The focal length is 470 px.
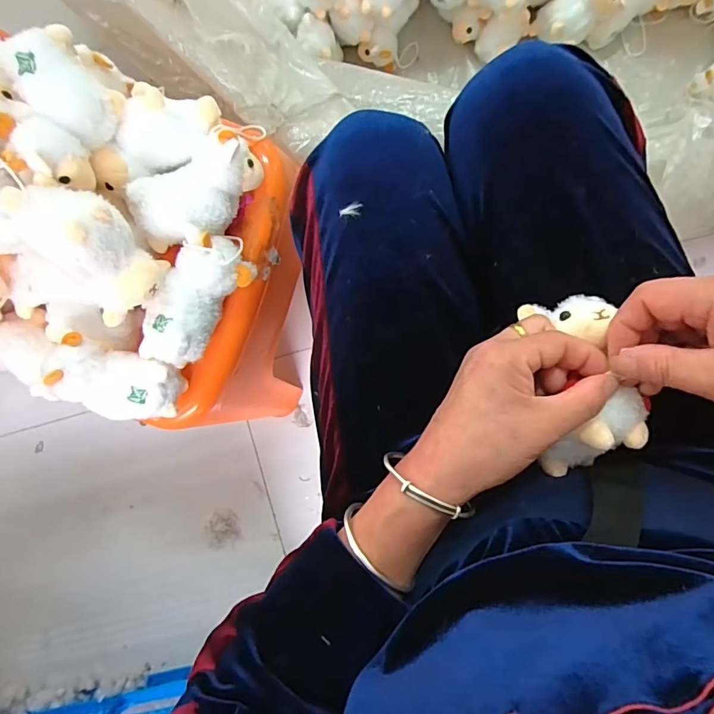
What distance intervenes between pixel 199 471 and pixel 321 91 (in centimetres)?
62.9

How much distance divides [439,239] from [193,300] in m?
0.229

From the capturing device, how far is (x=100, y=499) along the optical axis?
2.877ft

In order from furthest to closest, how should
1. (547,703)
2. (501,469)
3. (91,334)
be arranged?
(91,334) → (501,469) → (547,703)

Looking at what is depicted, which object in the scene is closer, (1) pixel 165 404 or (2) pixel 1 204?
(2) pixel 1 204

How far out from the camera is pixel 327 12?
660 mm

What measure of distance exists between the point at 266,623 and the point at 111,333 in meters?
0.299

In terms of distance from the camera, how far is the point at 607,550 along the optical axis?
26.0cm

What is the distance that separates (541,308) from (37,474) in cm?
92.9

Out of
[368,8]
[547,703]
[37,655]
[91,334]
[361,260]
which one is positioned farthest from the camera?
[37,655]

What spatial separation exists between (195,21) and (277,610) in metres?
0.605

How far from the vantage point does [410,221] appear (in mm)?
333

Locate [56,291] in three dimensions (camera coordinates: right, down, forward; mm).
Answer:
(-275, -60, 427)

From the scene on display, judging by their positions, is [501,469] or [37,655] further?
[37,655]

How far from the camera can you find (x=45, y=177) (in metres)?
0.361

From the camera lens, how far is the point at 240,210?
0.459 m

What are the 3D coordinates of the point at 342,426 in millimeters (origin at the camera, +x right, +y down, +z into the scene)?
(-11, 54, 362)

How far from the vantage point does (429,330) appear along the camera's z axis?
13.50 inches

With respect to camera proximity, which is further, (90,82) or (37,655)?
(37,655)

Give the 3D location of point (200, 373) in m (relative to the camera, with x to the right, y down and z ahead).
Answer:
(-0.160, 0.017, 0.476)

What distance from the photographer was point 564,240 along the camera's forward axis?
31.1 centimetres

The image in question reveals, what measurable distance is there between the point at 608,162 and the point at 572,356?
0.127 meters

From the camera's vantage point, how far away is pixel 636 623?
20.8cm
